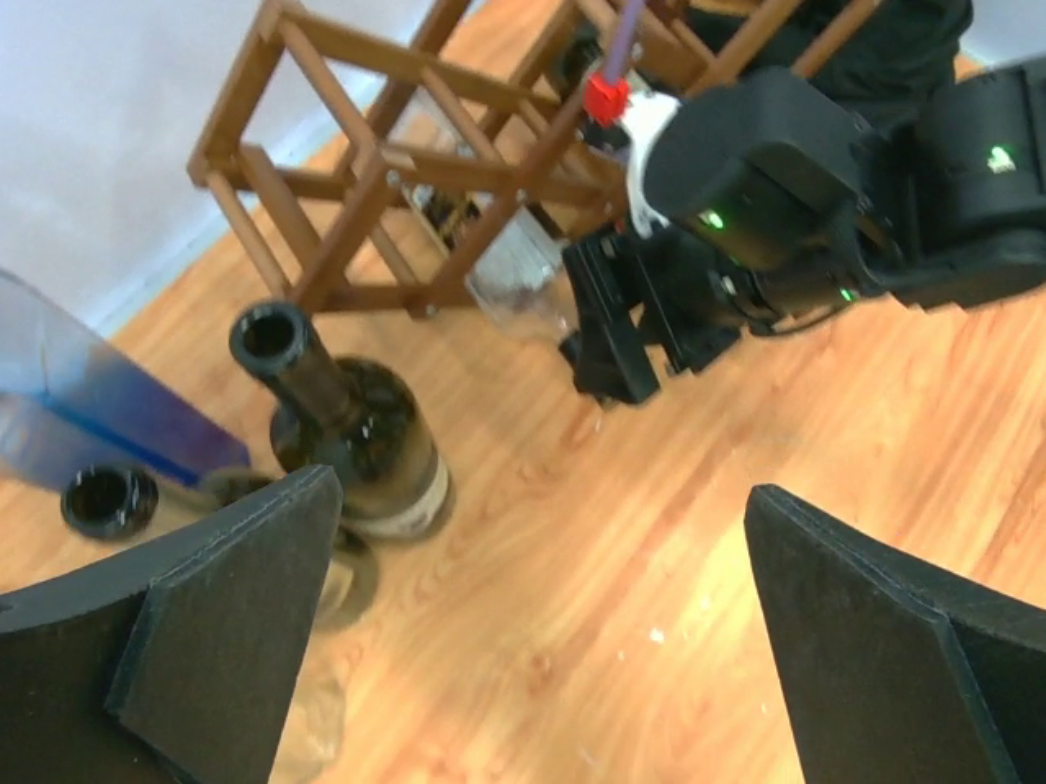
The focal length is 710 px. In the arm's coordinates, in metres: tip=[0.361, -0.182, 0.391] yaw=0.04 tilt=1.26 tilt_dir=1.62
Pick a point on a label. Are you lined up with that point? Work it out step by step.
Label: at (406, 523)
Where the gripper would land, going straight down: (551, 627)
Error right in the picture ≈ -0.084 m
Error up in the picture ≈ 0.048 m
Picture right, in the arm's axes = (cos(yaw), sin(yaw)) = (cos(0.04), sin(0.04)) = (0.999, 0.040)
Picture up, in the arm's axes = (-sin(yaw), cos(yaw)) = (-0.040, 0.999)
Move = error right * picture right + error up * picture up = -0.084 * (0.999, 0.040) + 0.048 * (-0.040, 0.999) = (-0.086, 0.045) m
Target = tip + move = (0.361, -0.182) + (-0.086, 0.045) = (0.275, -0.137) m
Distance to move = sqrt((-0.086)^2 + 0.045^2) = 0.097 m
Lined up (within 0.02 m)? 0.097 >= 0.02, so no
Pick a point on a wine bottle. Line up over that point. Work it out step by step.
Wine bottle: at (123, 505)
Where the gripper would land, going straight down: (551, 627)
Error right in the picture ≈ -0.139 m
Error up in the picture ≈ 0.014 m
Picture right, in the arm's axes = (cos(yaw), sin(yaw)) = (cos(0.04), sin(0.04)) = (0.999, 0.040)
Picture up, in the arm's axes = (-sin(yaw), cos(yaw)) = (-0.040, 0.999)
Move = error right * picture right + error up * picture up = -0.139 * (0.999, 0.040) + 0.014 * (-0.040, 0.999) = (-0.139, 0.008) m
Target = tip + move = (0.361, -0.182) + (-0.139, 0.008) = (0.222, -0.174) m
Distance to move = sqrt((-0.139)^2 + 0.008^2) = 0.139 m
Lined up before moving (within 0.02 m)? 0.139 >= 0.02, so no
